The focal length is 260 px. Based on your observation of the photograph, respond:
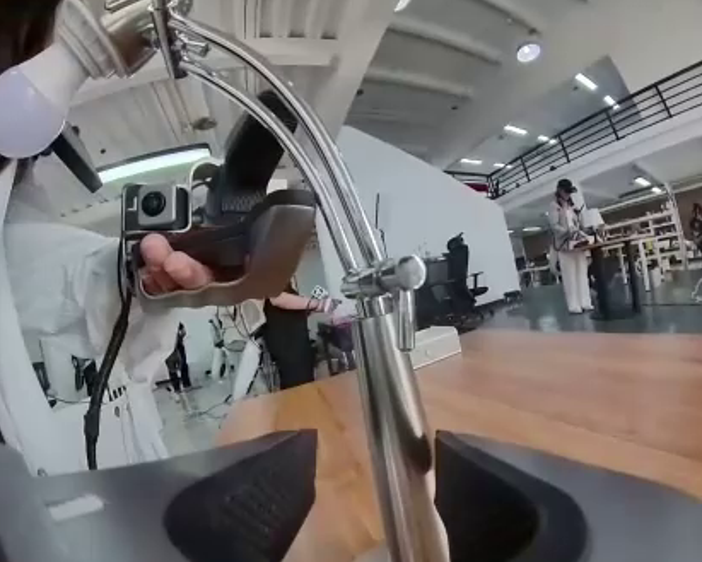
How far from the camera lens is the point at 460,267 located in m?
2.649

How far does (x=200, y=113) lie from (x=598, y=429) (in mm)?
3085

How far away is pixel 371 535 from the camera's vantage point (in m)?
0.199

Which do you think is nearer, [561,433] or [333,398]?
[561,433]

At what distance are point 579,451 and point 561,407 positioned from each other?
0.126m

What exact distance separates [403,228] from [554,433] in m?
3.648

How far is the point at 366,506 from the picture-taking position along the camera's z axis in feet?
0.815

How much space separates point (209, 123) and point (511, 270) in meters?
5.462

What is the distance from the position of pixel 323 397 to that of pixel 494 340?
59.6 cm

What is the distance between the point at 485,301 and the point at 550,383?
4.404 meters

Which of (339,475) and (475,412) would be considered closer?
(339,475)

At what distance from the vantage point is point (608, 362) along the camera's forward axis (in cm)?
38.2

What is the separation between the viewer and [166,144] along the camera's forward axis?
227.2cm

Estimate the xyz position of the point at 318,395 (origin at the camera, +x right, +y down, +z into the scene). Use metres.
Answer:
(-0.098, 0.331, 0.705)

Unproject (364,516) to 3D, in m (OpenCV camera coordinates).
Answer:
(0.011, 0.275, 0.231)

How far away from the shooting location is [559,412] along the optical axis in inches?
12.07

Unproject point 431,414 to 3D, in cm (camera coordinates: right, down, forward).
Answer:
(15.2, 25.6, 44.0)

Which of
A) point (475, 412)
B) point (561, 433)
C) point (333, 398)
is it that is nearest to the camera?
point (561, 433)

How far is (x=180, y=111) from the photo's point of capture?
6.338 feet

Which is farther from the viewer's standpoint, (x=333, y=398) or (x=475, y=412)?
(x=333, y=398)

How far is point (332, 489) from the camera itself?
29.5cm

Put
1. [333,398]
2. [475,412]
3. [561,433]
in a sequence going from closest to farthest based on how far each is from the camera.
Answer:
[561,433], [475,412], [333,398]

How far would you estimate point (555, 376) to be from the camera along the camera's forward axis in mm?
424
